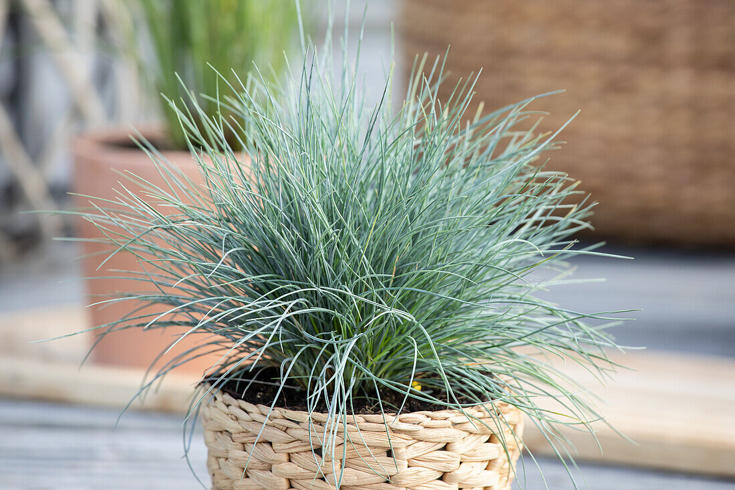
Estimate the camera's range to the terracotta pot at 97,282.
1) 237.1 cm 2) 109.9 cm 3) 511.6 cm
2

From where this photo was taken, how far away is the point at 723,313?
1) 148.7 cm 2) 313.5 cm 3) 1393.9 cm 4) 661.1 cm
1

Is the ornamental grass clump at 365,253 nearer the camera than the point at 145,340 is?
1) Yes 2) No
1

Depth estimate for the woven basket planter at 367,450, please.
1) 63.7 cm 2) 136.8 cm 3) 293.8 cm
1

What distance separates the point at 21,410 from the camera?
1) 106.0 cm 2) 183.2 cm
1

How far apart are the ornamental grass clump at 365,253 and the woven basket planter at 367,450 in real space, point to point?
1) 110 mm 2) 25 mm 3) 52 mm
1

